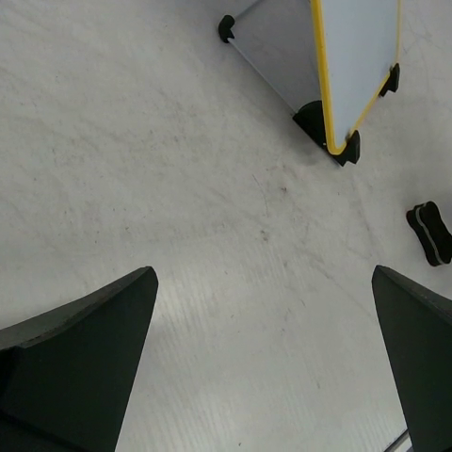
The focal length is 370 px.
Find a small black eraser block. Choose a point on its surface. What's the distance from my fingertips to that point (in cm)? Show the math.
Where the fingertips would meet: pixel (263, 274), depth ~ 14.9 cm
Small black eraser block: pixel (440, 247), depth ~ 41.4 cm
Ahead = object depth - fingertip depth = 41.4 - 14.9 = 26.5 cm
Right of the fingertips ~ 19.6 cm
Down from the fingertips ~ 0.0 cm
Distance = sqrt(ahead**2 + right**2 + down**2) = sqrt(26.5**2 + 19.6**2 + 0.0**2) = 33.0 cm
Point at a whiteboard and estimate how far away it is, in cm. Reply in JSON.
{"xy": [356, 32], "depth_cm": 30.2}
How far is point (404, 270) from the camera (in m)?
0.39
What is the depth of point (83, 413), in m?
0.09
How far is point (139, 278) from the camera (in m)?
0.13
